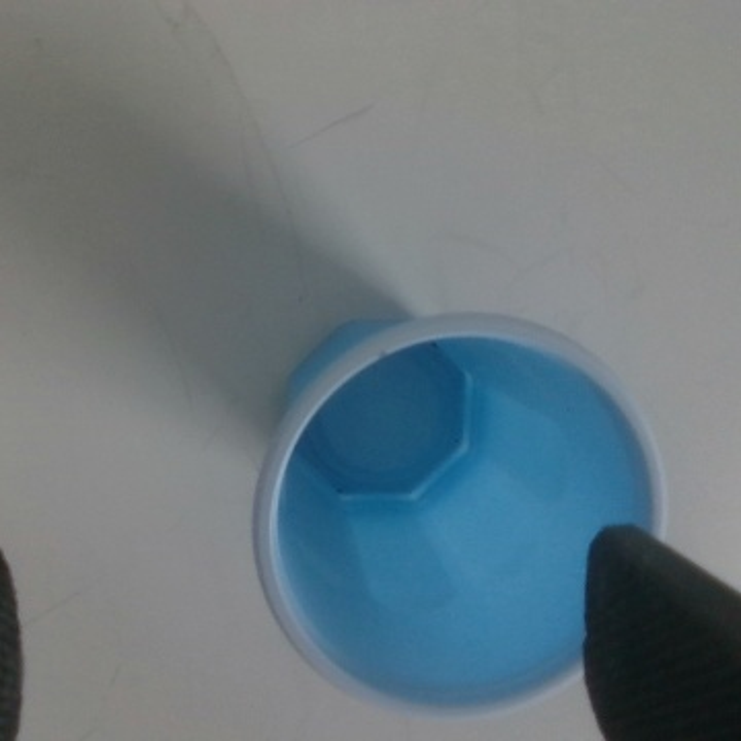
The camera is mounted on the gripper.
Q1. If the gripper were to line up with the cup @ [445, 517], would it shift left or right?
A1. right

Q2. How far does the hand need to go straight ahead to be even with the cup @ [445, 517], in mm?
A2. 87

